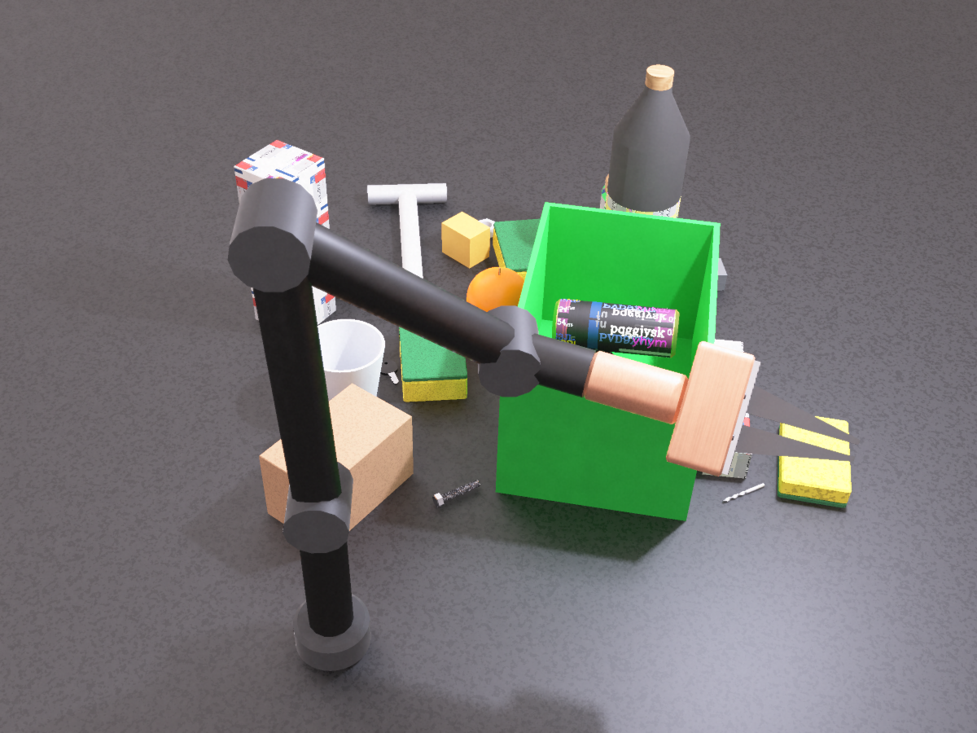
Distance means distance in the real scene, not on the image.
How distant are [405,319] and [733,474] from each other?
52.2cm

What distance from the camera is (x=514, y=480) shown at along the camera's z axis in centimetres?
117.4

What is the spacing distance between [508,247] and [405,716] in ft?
2.190

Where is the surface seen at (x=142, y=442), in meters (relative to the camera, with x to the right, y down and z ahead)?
(-0.377, 0.083, 1.232)

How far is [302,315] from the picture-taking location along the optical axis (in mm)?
773

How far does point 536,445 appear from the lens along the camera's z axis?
3.723 ft

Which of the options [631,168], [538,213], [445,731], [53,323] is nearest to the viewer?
[445,731]

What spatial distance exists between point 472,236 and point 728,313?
1.117 feet

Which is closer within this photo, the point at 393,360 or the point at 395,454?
the point at 395,454

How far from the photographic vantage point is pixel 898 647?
1.058 m

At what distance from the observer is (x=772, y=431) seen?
1.271 m

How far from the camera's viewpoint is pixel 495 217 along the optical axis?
1.579m

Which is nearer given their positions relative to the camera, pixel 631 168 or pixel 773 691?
pixel 773 691

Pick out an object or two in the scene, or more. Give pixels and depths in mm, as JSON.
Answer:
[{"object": "hammer", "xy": [409, 214], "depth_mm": 1533}]

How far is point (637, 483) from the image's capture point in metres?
1.144

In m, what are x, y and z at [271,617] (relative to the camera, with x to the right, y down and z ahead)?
(-0.204, 0.236, 1.064)

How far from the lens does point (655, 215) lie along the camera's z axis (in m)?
1.323

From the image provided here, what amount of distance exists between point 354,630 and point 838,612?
462 mm
